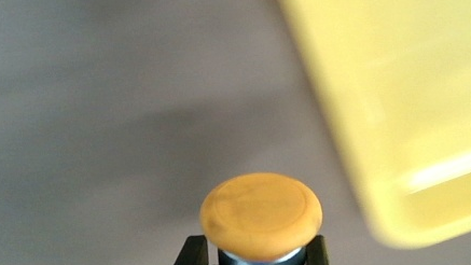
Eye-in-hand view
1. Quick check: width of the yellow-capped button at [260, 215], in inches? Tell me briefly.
The breadth of the yellow-capped button at [260, 215] is about 1.6 inches.
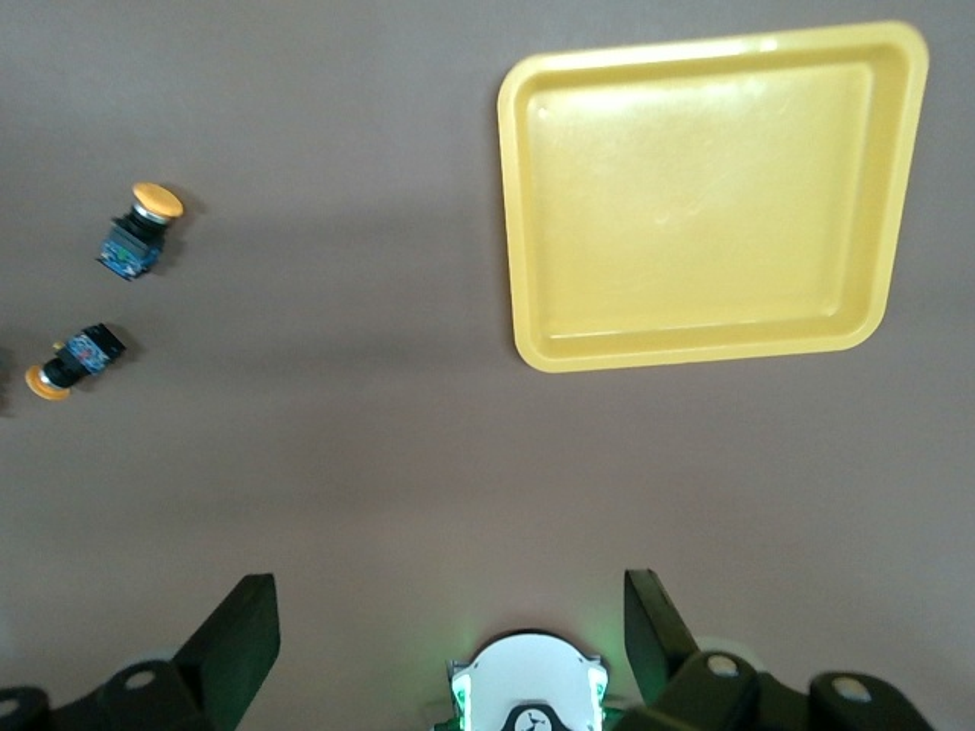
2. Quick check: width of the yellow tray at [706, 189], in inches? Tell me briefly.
The breadth of the yellow tray at [706, 189] is about 13.2 inches.
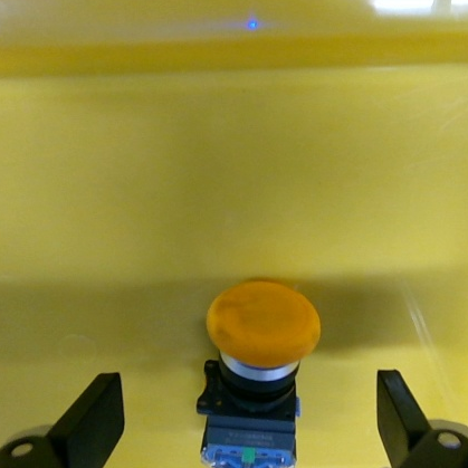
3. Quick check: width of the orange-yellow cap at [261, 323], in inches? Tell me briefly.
The breadth of the orange-yellow cap at [261, 323] is about 1.5 inches.
